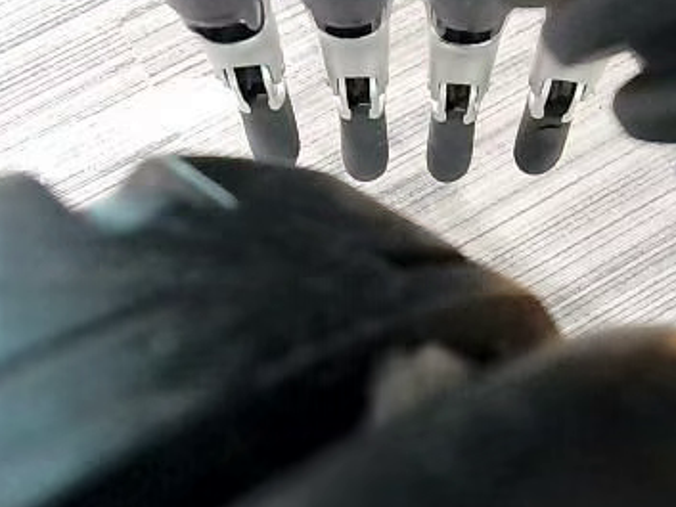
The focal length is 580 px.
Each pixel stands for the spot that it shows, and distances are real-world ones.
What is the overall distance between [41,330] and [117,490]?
30 millimetres

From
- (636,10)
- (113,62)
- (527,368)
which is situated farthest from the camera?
(113,62)

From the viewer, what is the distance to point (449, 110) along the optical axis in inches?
6.40

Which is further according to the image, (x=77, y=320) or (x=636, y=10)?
(x=77, y=320)

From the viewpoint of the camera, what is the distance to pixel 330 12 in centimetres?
11.1

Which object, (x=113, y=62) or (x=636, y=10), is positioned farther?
(x=113, y=62)

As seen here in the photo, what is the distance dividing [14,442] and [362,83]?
0.369 ft

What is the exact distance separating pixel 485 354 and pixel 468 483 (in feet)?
0.107

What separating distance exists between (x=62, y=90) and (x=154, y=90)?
9.5cm

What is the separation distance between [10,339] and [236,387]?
33 mm

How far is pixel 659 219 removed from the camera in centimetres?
57.9

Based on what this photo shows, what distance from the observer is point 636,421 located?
6.0 cm

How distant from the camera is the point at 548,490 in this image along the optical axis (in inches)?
2.28

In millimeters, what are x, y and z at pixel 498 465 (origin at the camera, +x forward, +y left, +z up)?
(62, -18, -23)

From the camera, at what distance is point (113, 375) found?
0.084 meters

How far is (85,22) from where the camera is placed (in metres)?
0.677

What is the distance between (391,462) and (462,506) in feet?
0.033

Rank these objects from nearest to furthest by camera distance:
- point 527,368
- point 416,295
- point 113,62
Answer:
point 527,368
point 416,295
point 113,62

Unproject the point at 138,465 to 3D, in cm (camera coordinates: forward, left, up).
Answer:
(7.4, 2.4, -2.6)

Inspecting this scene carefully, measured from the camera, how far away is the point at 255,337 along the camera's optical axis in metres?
0.089

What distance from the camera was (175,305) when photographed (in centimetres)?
9.5

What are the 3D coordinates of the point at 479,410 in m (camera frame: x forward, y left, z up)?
(0.070, -0.018, -0.020)
